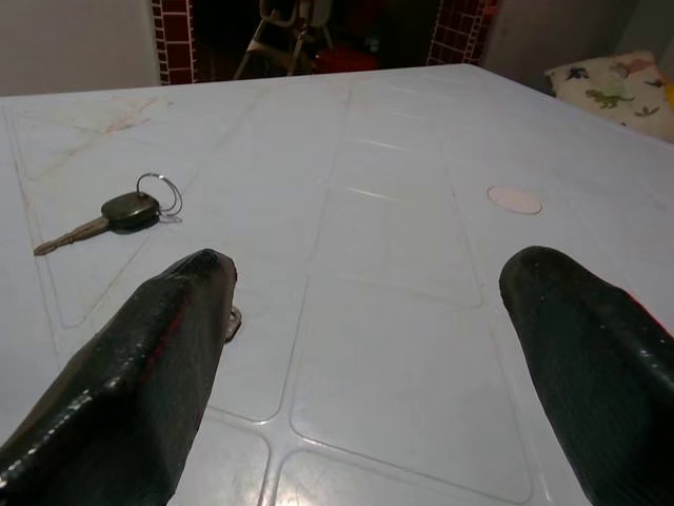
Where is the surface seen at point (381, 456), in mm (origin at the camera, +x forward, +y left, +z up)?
(178, -19, -88)

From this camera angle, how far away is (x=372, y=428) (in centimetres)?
18.8

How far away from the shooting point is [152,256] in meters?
0.26

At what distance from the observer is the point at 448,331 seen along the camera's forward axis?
9.51 inches

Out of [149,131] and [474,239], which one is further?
[149,131]

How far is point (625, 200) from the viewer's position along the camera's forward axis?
16.32 inches

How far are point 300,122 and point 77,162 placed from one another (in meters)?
0.22

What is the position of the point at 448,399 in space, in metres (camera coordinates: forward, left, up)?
(0.205, -0.054, -0.074)

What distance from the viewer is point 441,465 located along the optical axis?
0.18 metres

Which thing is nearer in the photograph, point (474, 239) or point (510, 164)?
point (474, 239)

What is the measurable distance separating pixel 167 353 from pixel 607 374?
0.222 ft

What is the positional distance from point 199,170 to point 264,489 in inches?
10.44

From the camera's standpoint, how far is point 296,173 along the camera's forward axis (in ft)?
1.23

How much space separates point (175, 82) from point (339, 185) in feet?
2.10

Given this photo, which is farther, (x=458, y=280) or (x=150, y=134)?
(x=150, y=134)

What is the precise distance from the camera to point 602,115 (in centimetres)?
105.5

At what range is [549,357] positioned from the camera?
0.271ft

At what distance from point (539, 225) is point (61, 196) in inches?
14.52

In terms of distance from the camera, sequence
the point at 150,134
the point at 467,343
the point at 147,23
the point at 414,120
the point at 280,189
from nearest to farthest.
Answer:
the point at 467,343
the point at 280,189
the point at 150,134
the point at 414,120
the point at 147,23

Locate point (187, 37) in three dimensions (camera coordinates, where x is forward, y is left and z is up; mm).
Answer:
(820, 286, 400)

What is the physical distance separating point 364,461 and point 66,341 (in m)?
0.15

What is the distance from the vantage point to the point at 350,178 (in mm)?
378

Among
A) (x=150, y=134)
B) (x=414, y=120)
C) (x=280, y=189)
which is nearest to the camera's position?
(x=280, y=189)
